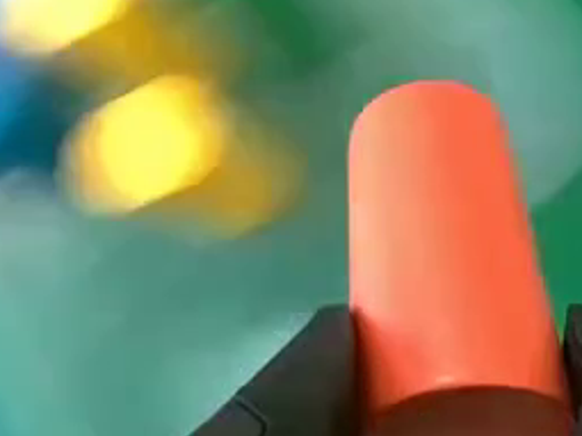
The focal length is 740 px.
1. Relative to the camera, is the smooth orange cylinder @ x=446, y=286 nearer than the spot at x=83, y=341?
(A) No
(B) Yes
(B)
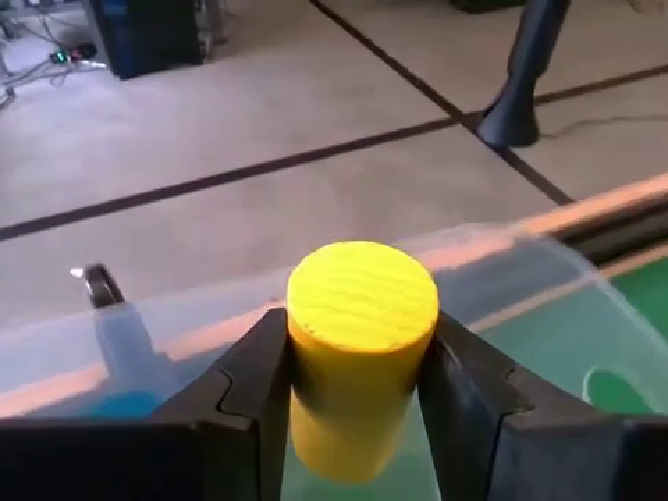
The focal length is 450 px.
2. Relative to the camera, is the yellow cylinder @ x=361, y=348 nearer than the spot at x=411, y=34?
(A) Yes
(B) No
(A)
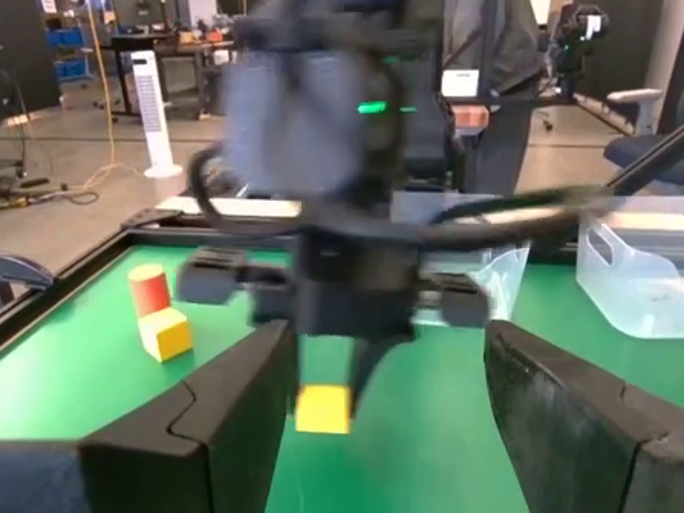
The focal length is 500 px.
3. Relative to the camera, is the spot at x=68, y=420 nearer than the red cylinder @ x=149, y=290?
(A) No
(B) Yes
(B)
